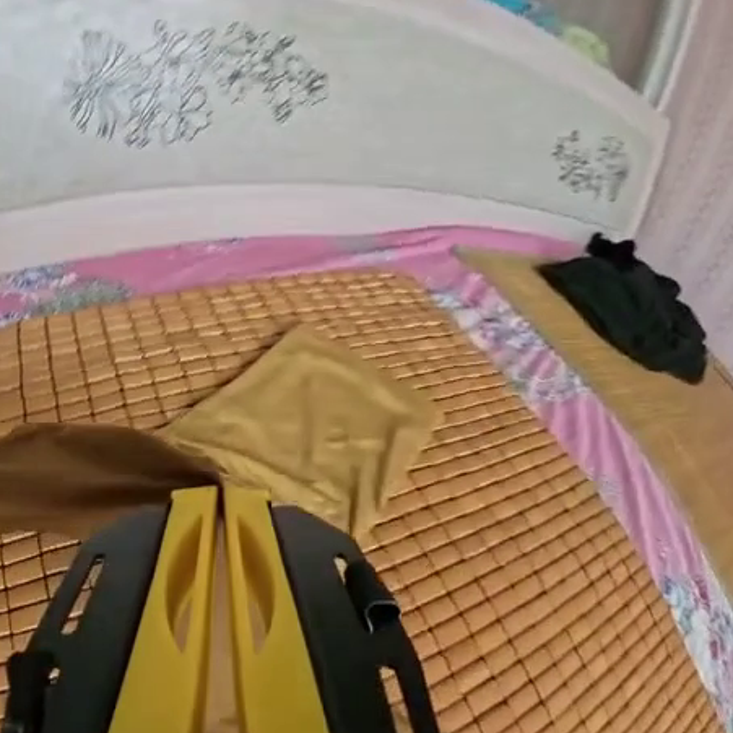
how far behind the mat at <546, 603>, depth-wise, is pixel <600, 270> in inches? No need to be exact.
by 29 inches

How far does the camera sit from the headboard at <252, 117> in inches? No need to be exact.
Estimated at 29 inches.

Does pixel <486, 161> appear deeper in the image than the folded brown garment at <324, 416>? (yes/no)
yes

